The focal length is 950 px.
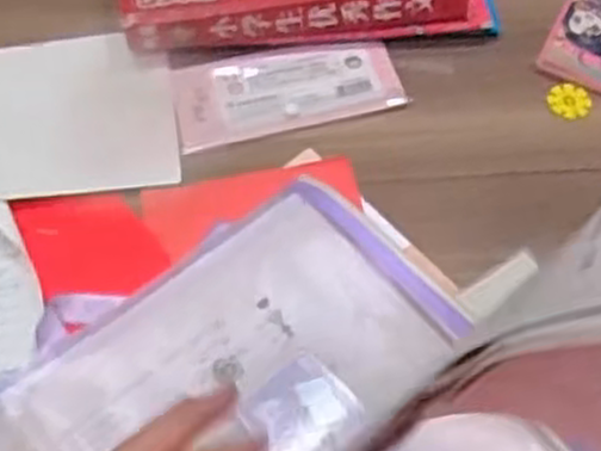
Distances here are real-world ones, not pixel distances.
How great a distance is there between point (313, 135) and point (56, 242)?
7.59 inches

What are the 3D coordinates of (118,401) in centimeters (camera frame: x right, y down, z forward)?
(-9.8, 9.4, 51.6)

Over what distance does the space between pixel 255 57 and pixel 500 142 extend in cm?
19.7

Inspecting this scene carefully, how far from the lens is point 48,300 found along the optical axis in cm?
60.3

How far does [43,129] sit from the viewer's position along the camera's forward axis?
690 millimetres

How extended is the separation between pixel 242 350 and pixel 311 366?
0.133ft

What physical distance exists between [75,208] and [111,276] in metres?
0.061

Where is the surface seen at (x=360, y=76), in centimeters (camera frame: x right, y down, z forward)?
(4.5, -11.2, 71.1)

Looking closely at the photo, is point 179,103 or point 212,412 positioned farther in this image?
point 179,103

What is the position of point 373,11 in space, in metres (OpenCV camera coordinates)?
(0.055, -0.160, 0.703)

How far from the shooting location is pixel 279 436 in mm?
492

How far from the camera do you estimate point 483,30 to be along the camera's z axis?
0.720 meters

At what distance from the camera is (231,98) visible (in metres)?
0.699

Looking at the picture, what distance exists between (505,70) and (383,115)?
10.0 cm

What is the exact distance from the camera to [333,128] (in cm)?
68.5

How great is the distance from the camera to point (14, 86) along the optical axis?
70.7 cm

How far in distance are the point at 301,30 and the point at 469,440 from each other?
347 millimetres

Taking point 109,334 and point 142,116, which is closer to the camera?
point 109,334

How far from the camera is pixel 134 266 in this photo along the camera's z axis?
620 mm

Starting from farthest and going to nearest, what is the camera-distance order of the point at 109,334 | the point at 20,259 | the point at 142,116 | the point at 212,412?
1. the point at 142,116
2. the point at 20,259
3. the point at 109,334
4. the point at 212,412

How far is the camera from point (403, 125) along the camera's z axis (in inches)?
27.02

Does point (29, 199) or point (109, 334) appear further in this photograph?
point (29, 199)

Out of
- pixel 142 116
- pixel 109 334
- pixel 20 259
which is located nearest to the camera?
pixel 109 334
